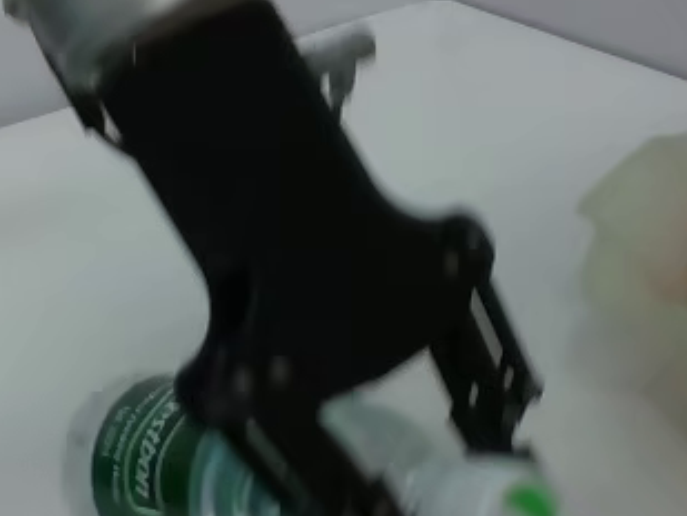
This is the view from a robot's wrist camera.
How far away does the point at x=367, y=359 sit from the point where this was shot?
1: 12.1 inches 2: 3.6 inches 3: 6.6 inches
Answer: 1
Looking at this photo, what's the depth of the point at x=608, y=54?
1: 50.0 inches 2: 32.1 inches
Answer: 2
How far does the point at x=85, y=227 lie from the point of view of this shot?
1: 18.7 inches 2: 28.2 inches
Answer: 2
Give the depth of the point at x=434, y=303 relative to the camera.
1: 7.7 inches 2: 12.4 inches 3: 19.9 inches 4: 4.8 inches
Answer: 2
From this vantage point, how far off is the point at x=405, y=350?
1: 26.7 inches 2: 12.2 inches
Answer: 2
